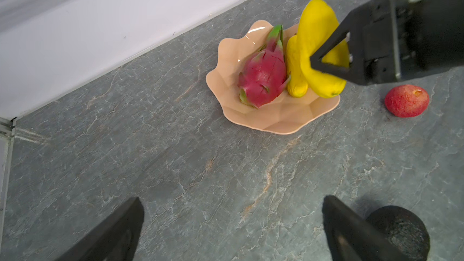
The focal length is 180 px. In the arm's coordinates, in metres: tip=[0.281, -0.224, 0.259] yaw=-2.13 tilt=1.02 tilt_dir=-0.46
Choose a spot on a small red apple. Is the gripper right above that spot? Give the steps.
Small red apple: at (406, 101)
Where the gripper would land: (246, 219)
Gap right in the picture ≈ 0.281 m
Gap up in the picture ≈ 0.158 m
Picture right, in the arm's axes = (cos(yaw), sin(yaw)) = (cos(-2.13), sin(-2.13)) = (-0.531, -0.848)
Picture up, in the arm's axes = (-sin(yaw), cos(yaw)) = (0.848, -0.531)
Move = gap right × picture right + gap up × picture up = 0.281 × (-0.531, -0.848) + 0.158 × (0.848, -0.531) = (-0.015, -0.322) m
New position = tip + move = (0.281, -0.224) + (-0.015, -0.322) = (0.266, -0.546) m
Distance to move = √((-0.015)² + (-0.322)²) = 0.322 m
Lined up (within 0.02 m)? 0.322 ≥ 0.02, so no
